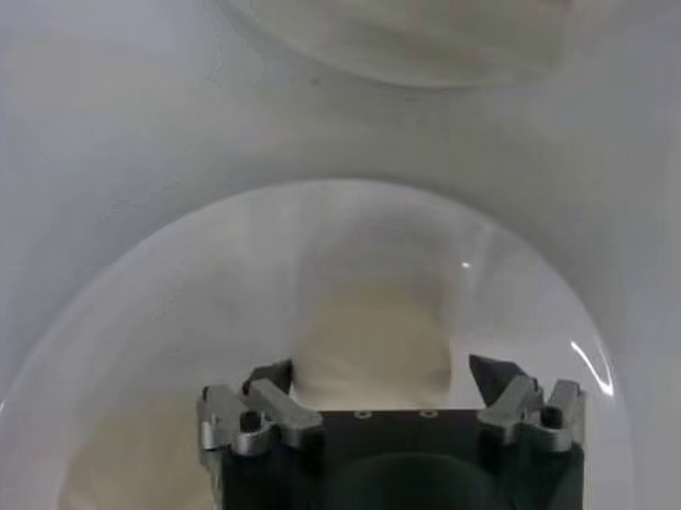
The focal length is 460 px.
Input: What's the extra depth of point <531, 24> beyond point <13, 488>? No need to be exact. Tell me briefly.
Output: Roughly 5 cm farther from the camera.
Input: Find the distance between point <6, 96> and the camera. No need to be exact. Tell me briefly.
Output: 21 cm, roughly.
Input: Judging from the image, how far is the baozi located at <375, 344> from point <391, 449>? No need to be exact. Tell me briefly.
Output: They're about 11 cm apart.
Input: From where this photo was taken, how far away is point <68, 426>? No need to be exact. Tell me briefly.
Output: About 20 cm from the camera.
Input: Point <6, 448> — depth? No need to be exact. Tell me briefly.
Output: The depth is 19 cm.
